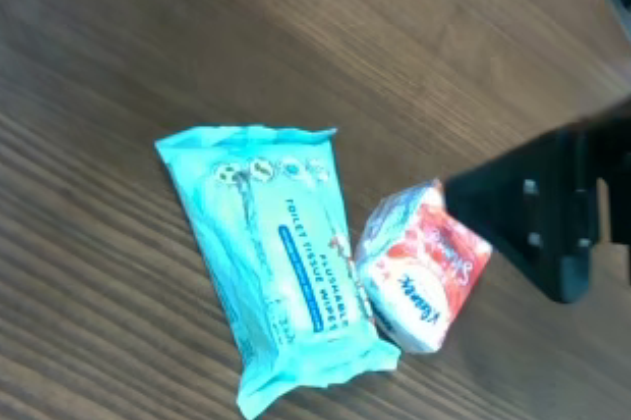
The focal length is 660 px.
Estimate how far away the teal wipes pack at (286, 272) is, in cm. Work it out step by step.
Real span ≈ 11.9 cm
Edge pixels: (241, 128), (323, 386)
Span in pixels = √((323 − 241)² + (386 − 128)²) = 271 px
Depth = focal length × real span ÷ span in pixels = 660 × 11.9 ÷ 271 = 29.0 cm
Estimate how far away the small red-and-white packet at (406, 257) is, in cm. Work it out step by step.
Real span ≈ 5.8 cm
Edge pixels: (363, 234), (469, 292)
Span in pixels = √((469 − 363)² + (292 − 234)²) = 121 px
Depth = focal length × real span ÷ span in pixels = 660 × 5.8 ÷ 121 = 31.6 cm
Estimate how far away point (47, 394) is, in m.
0.248
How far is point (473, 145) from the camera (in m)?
0.398
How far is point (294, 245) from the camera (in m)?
0.279
